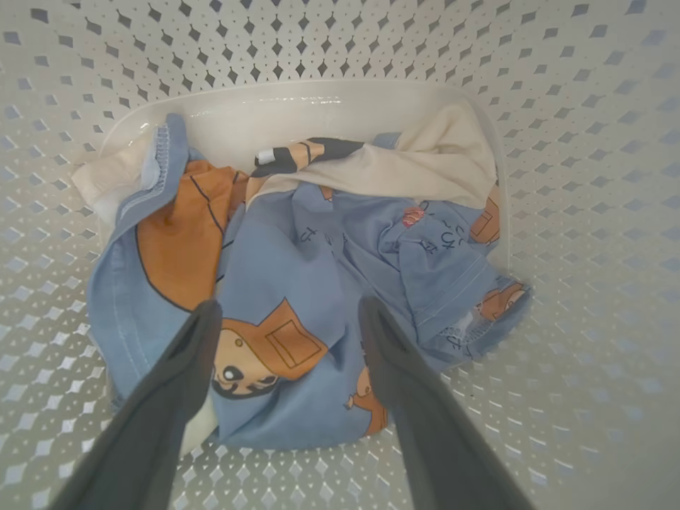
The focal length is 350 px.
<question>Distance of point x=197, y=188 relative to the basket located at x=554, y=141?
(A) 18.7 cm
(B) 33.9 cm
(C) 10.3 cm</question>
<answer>A</answer>
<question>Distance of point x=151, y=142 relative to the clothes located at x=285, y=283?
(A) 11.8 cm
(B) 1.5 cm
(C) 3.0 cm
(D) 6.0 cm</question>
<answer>A</answer>
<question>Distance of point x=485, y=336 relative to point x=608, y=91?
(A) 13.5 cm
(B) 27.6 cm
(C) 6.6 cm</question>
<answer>A</answer>
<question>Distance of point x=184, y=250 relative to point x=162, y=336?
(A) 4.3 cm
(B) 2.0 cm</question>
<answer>A</answer>
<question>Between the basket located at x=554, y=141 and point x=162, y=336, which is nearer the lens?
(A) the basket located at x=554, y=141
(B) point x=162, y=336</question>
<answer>B</answer>
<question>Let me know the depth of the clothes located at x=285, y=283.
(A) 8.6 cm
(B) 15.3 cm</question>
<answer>B</answer>
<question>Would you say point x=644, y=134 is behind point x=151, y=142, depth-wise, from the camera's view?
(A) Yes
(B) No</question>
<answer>B</answer>
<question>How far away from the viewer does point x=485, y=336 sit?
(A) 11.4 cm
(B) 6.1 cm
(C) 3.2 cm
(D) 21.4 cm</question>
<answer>D</answer>
